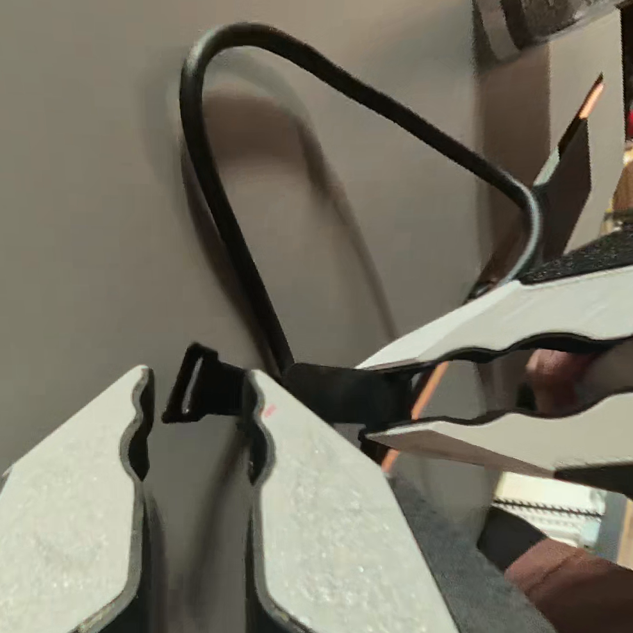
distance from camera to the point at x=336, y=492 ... 0.089 meters
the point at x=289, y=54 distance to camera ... 0.222 meters
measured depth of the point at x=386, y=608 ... 0.068 meters
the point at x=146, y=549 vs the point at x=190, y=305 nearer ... The point at x=146, y=549
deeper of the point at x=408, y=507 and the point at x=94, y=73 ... The point at x=94, y=73
